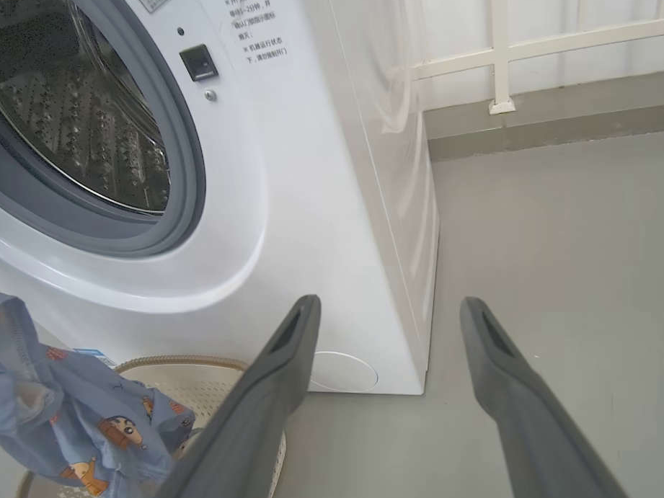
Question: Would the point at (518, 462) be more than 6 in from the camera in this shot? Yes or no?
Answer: No.

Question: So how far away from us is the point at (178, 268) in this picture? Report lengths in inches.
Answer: 17.5

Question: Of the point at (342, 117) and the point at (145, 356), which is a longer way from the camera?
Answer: point at (145, 356)

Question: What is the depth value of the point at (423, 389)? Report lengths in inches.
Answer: 18.3

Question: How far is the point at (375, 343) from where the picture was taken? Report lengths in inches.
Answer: 16.2

